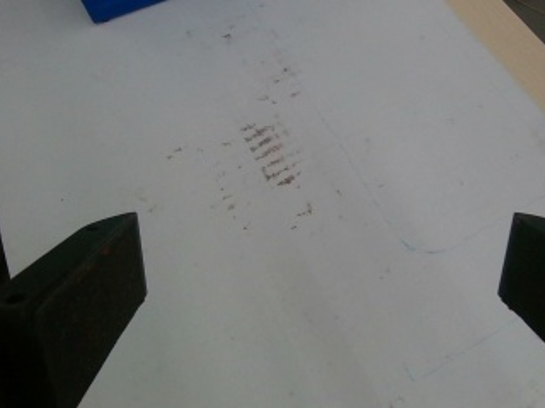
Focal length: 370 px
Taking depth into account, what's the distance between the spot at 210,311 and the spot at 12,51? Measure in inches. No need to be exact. The distance is about 13 in.
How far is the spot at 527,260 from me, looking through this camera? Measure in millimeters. Looks like 84 mm.
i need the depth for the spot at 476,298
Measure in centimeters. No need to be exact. Around 29 cm.
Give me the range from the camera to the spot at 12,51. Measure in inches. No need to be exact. That's 15 in.
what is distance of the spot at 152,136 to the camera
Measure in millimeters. That's 351 mm.
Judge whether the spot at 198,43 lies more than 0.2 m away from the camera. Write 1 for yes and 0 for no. 1
